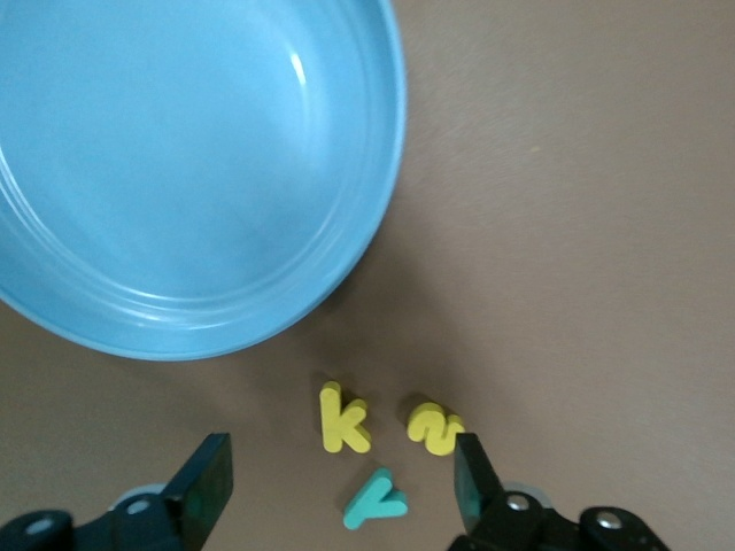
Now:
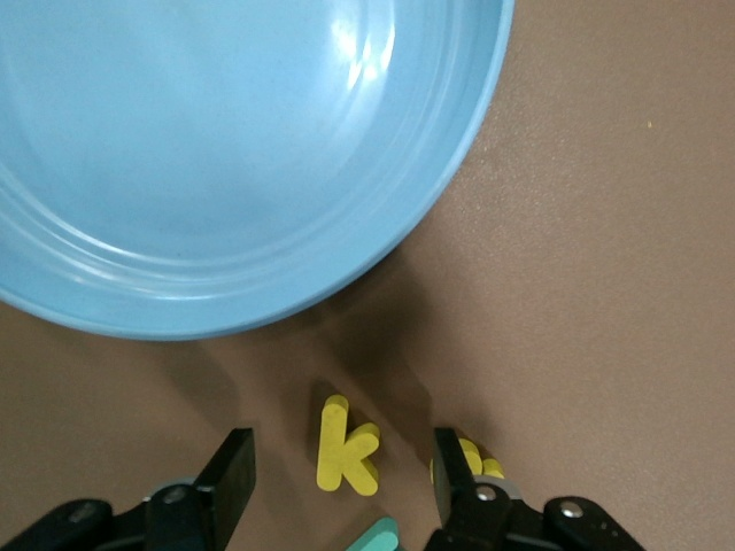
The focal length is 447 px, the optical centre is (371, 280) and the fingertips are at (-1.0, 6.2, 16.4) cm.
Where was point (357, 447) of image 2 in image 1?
[350, 417]
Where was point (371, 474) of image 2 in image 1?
[364, 436]
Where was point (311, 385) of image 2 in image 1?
[312, 374]
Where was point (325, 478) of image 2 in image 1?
[330, 443]
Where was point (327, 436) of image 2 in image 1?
[326, 412]
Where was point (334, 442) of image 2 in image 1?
[332, 416]
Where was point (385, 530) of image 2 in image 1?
[380, 477]
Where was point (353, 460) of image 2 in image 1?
[348, 428]
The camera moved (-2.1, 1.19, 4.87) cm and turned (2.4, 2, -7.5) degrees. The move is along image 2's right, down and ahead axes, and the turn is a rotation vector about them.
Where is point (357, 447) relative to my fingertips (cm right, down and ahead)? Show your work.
Same point in image 1: (350, 417)
Lens distortion: small
Corrected for the turn = (350, 417) rotated by (-2.4, -2, 7.5) degrees = (315, 433)
Shift in x = 315 − 357 = -42 px
Pixels from centre = 315 − 371 = -56 px
Depth = (focal length × move right − pixels from centre × move ahead) / shift = (447 × (-2.1) − (-56) × 4.87) / (-42) = (-938.7 − (-272.72)) / (-42) = -665.98 / (-42) = 15.9 cm
Right of the camera = (x − centre x) × depth / focal length = (357 − 371) × 15.9 / 447 = -0.5 cm
Down from the camera = (y − centre y) × depth / focal length = (447 − 280) × 15.9 / 447 = 5.9 cm
From the fingertips = (right, down, depth) − fingertips = (-0.5, 5.9, 15.9) − (-1.0, 6.2, 16.4) = (0.5, -0.3, -0.5) cm
Is that point where the fingertips would close? yes
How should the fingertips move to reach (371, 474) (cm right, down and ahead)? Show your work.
Same point in image 1: (364, 436)
Lens distortion: small
Corrected for the turn = (364, 436) rotated by (-2.4, -2, 7.5) degrees = (326, 454)
Shift in x = 326 − 371 = -45 px
Pixels from centre = 326 − 371 = -45 px
Depth = (focal length × move right − pixels from centre × move ahead) / shift = (447 × (-2.1) − (-45) × 4.87) / (-45) = (-938.7 − (-219.15)) / (-45) = -719.55 / (-45) = 16.0 cm
Right of the camera = (x − centre x) × depth / focal length = (371 − 371) × 16.0 / 447 = 0.0 cm
Down from the camera = (y − centre y) × depth / focal length = (474 − 280) × 16.0 / 447 = 6.9 cm
From the fingertips = (right, down, depth) − fingertips = (0.0, 6.9, 16.0) − (-1.0, 6.2, 16.4) = (1.0, 0.7, -0.4) cm
Is that point where the fingertips would close? yes
